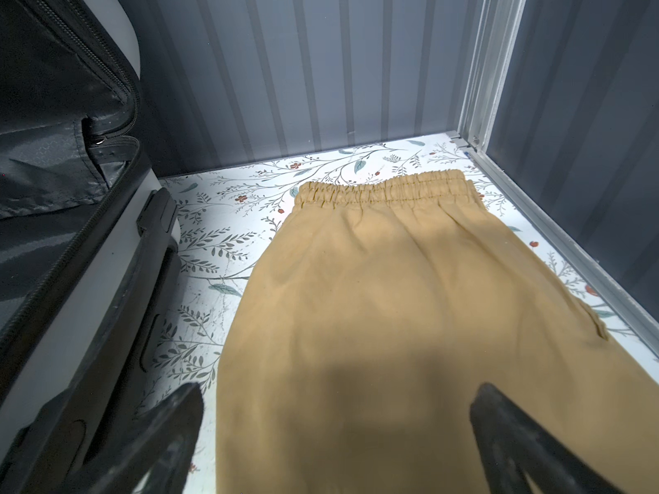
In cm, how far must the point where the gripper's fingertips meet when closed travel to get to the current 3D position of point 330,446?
7.5

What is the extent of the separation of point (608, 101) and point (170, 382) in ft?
1.433

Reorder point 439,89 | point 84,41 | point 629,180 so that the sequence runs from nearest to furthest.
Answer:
point 84,41, point 629,180, point 439,89

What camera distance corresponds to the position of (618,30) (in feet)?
0.753

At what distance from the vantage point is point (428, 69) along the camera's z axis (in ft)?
1.307

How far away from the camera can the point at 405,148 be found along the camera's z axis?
0.405 m

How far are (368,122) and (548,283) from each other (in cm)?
34.3

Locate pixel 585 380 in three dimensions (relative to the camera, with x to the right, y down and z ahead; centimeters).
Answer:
(14.4, 7.0, 15.2)

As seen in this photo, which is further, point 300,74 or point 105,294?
point 300,74

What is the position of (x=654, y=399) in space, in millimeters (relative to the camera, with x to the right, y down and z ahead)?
(172, 75, 143)

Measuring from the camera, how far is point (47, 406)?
0.405ft

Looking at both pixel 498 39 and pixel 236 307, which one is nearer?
pixel 236 307

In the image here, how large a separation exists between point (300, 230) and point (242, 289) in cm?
7.7

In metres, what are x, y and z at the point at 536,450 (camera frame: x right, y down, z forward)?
(0.049, 0.045, 0.064)

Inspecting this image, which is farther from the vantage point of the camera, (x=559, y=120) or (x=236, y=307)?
(x=559, y=120)

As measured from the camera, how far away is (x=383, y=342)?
17.4 centimetres

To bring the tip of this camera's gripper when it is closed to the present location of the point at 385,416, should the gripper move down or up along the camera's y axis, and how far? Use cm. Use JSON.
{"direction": "down", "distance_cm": 3.8}

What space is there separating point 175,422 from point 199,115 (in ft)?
1.409

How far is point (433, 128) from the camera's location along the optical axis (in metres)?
0.456

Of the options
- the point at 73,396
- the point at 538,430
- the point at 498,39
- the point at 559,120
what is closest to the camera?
the point at 538,430

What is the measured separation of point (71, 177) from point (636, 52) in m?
0.512

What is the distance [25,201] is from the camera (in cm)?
27.7

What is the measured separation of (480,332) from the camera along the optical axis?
0.592 ft

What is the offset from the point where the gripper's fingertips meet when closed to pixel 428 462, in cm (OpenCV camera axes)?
(4.8, 5.2, 4.4)

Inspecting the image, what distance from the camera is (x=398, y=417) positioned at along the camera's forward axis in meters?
0.151

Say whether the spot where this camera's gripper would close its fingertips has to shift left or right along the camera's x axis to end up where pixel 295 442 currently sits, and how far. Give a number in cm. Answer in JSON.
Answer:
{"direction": "left", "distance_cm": 2.0}
